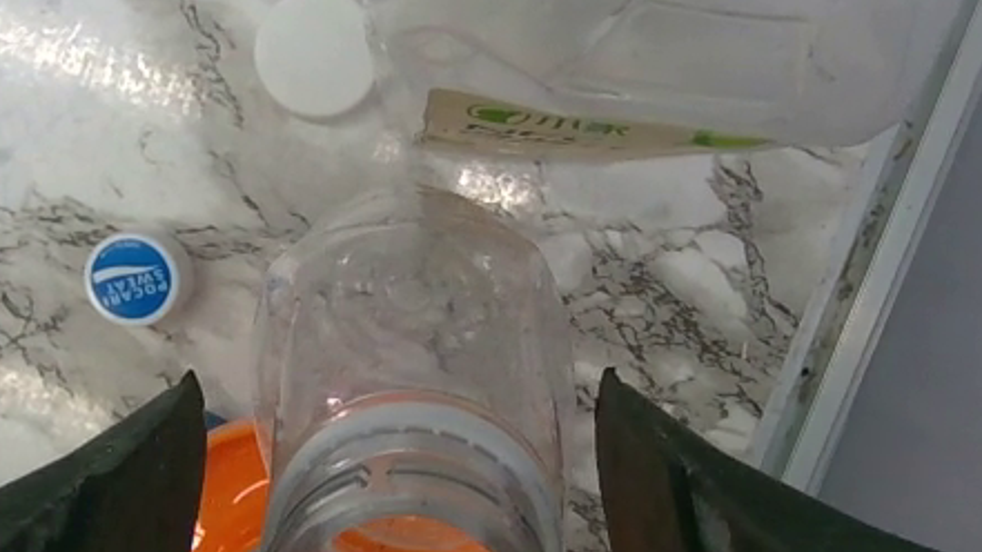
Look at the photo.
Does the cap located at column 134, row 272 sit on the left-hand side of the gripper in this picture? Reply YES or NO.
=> YES
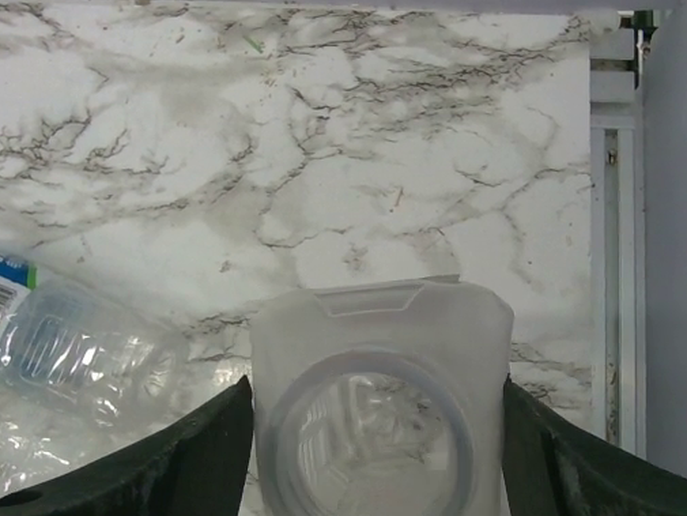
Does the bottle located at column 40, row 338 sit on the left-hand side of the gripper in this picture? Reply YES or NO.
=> YES
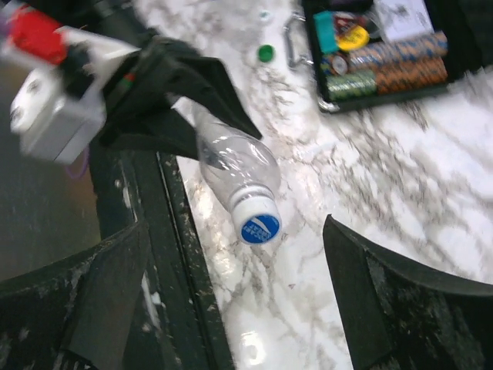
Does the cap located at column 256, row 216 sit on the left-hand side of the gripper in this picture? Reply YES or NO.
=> NO
